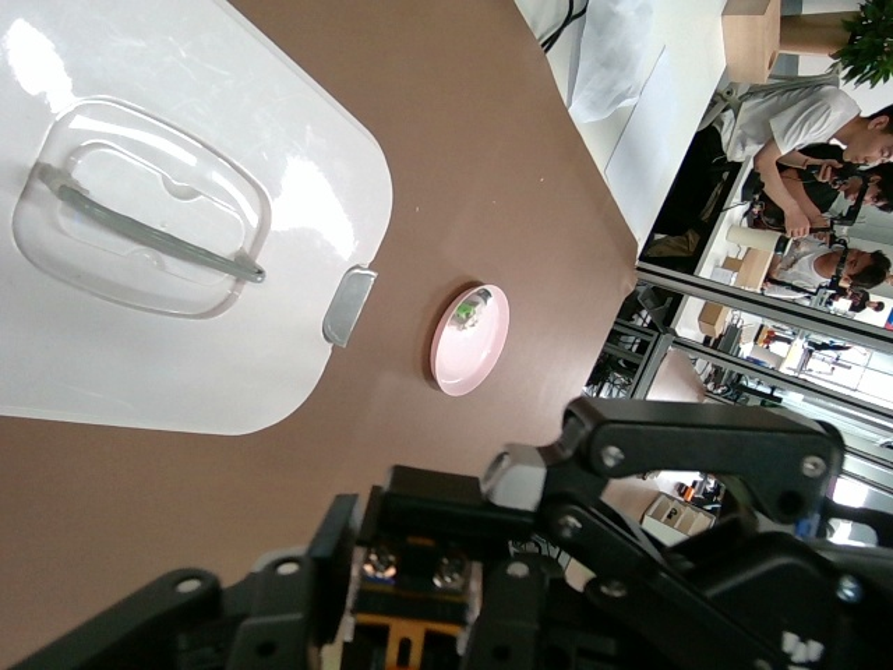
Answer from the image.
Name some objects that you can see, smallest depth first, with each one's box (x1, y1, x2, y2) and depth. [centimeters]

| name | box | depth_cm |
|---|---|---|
| small green white object | [451, 289, 493, 329] | 78.7 |
| pink plate | [431, 285, 509, 396] | 81.4 |
| white plastic bag | [569, 0, 654, 123] | 89.1 |
| white paper sheet | [606, 49, 678, 247] | 114.4 |
| cardboard box | [721, 0, 781, 84] | 123.6 |

